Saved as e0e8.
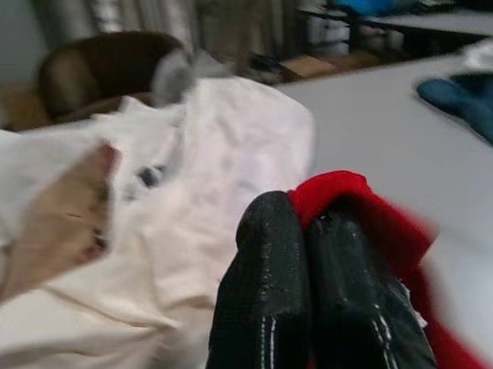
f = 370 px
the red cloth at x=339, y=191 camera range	8.2 cm
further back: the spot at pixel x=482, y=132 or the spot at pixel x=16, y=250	The spot at pixel x=482, y=132
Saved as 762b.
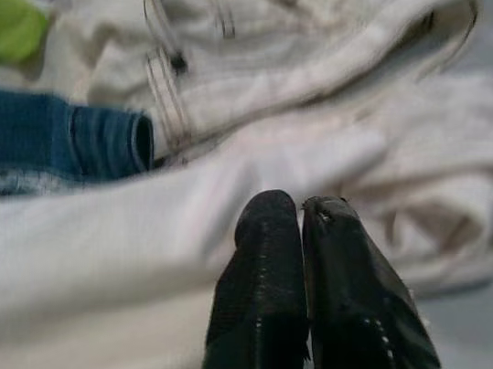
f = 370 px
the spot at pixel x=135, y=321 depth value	10.3 cm
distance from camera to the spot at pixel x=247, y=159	12.3 cm
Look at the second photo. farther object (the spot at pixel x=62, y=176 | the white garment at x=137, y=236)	The spot at pixel x=62, y=176
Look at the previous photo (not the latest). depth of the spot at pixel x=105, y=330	21.9 cm
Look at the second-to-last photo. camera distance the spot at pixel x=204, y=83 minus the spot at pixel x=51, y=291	51.9 cm
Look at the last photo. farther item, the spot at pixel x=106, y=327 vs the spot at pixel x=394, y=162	The spot at pixel x=394, y=162
